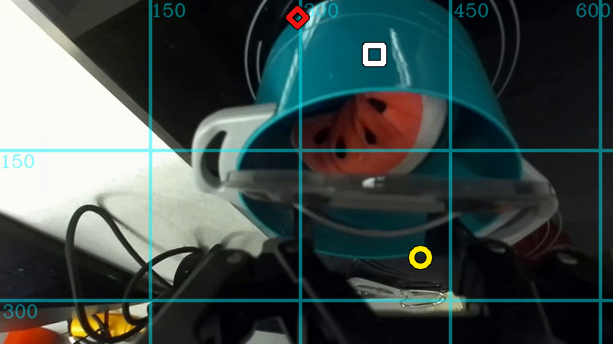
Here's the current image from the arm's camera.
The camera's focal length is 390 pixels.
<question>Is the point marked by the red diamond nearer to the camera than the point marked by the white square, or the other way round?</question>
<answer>the point marked by the white square</answer>
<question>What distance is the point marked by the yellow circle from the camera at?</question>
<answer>about 14.9 inches</answer>
